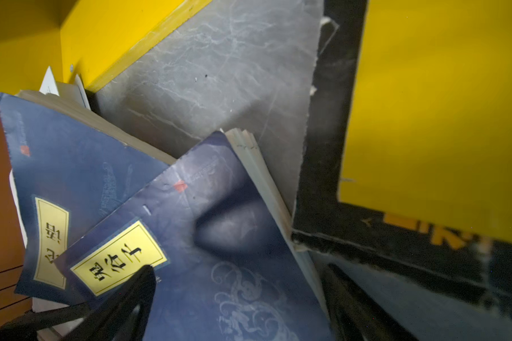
TCP approach offset of the yellow label at pixel (133, 250)	1.2 in
the yellow label at pixel (133, 250) horizontal offset from tool tip	2.7 in left
